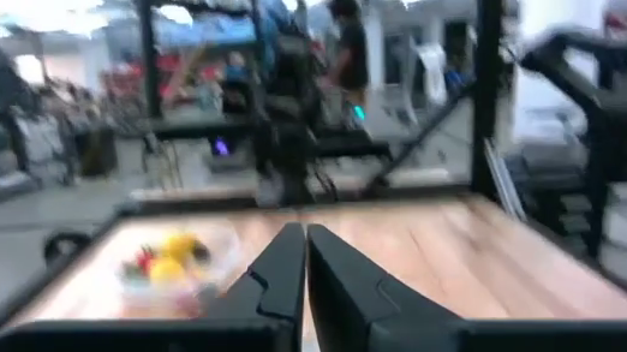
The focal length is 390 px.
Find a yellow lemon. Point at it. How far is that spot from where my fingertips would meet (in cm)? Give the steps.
Where the fingertips would meet: pixel (304, 239), depth ~ 11.0 cm
Yellow lemon: pixel (167, 272), depth ~ 50.1 cm
Forward = object depth - fingertip depth = 50.1 - 11.0 = 39.1 cm
Right of the fingertips ~ -14.1 cm
Down from the fingertips ~ 11.0 cm
Straight-line distance = sqrt(forward**2 + right**2 + down**2) = sqrt(39.1**2 + (-14.1)**2 + 11.0**2) = 43.0 cm
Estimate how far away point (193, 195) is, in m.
0.859
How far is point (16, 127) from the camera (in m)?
3.784
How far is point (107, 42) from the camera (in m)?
3.949
